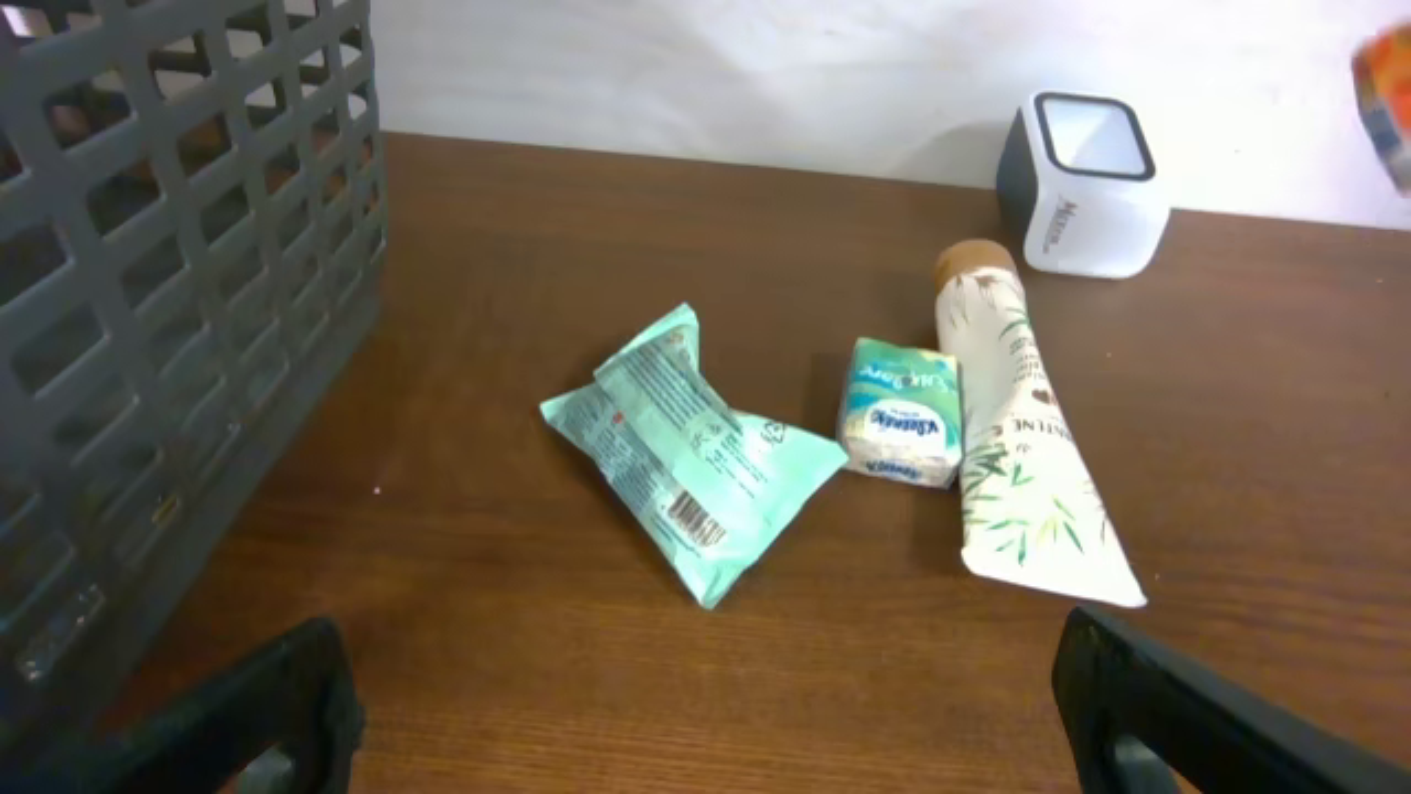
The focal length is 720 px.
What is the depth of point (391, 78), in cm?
56.9
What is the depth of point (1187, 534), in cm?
32.1
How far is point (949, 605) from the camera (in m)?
0.283
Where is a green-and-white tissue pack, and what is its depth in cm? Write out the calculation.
Position in the image: (898, 415)
Edges: (844, 402), (961, 425)
Span in pixels = sqrt((961 - 844)^2 + (425 - 402)^2) = 119 px
True span: about 5.3 cm
Distance from the camera = focal length * true span / span in pixels = 720 * 5.3 / 119 = 32.1 cm
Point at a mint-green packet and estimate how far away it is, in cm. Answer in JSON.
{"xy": [713, 470], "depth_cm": 27.4}
